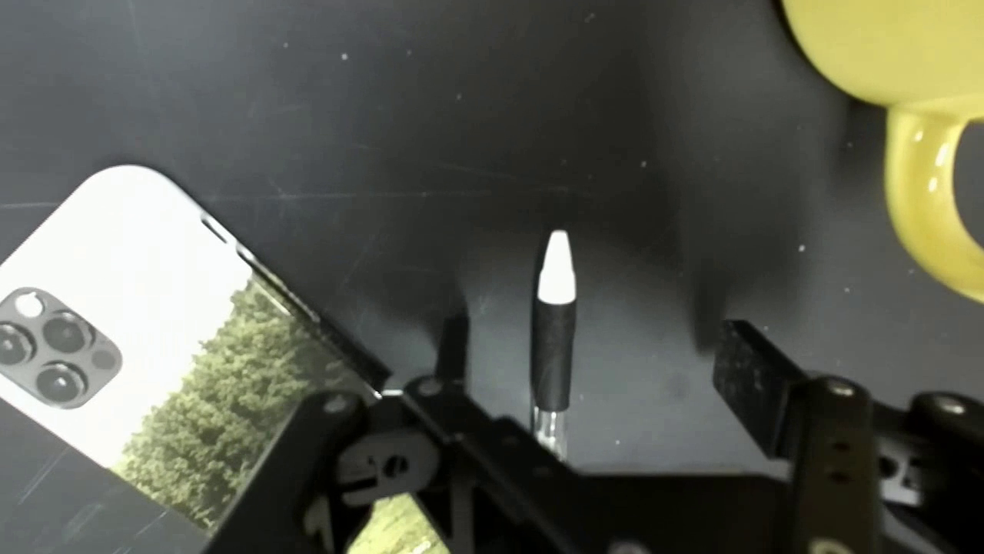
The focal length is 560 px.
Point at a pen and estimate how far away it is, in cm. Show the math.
Pixel: (554, 346)
Opposite edges: (531, 343), (573, 345)
Span in the image = √((573 − 531)² + (345 − 343)²) = 42 px
Real span ≈ 1.2 cm
Depth = focal length × real span / span in the image = 560 × 1.2 / 42 = 16.0 cm
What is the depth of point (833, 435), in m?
0.096
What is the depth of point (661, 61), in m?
0.144
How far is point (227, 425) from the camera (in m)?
0.159
